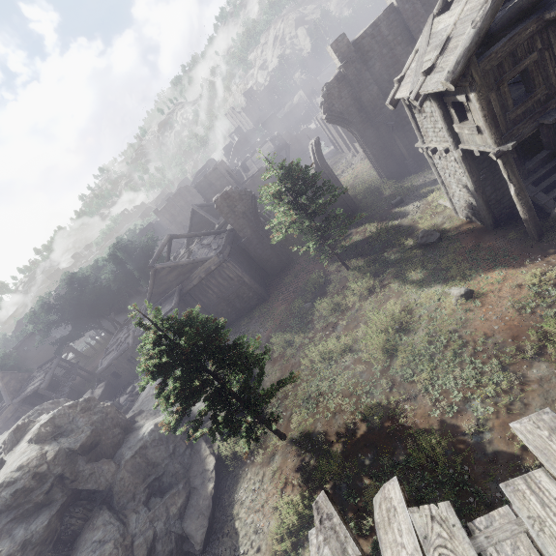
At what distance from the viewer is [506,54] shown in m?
9.65

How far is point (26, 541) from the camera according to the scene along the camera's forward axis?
1104cm

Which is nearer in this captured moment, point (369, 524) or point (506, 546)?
point (506, 546)

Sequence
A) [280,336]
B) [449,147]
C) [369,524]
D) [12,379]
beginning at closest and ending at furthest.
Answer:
[369,524] → [449,147] → [280,336] → [12,379]

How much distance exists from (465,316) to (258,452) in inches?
407

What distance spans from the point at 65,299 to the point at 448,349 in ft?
158

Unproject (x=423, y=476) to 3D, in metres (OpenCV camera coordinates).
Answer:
(4.18, 5.71, 8.97)

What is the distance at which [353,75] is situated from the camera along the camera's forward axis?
22931mm

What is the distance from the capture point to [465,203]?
50.8 ft

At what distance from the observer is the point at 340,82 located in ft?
76.6

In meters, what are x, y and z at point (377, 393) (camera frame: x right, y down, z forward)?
(3.86, 4.46, 12.03)

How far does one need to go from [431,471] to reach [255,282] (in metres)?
17.9

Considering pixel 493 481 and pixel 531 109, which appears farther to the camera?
pixel 531 109

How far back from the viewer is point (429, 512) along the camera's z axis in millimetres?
3521

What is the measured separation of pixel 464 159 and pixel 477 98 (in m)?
3.30

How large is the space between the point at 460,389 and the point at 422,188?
16.7 m

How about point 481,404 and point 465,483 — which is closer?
point 465,483

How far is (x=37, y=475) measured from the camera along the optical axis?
12.1 m

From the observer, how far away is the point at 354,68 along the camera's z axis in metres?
22.9

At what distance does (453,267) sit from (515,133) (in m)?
5.67

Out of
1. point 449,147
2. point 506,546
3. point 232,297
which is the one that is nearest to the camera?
point 506,546

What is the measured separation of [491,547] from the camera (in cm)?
302

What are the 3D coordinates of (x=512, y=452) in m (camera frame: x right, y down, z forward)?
(6.10, 4.54, 8.10)
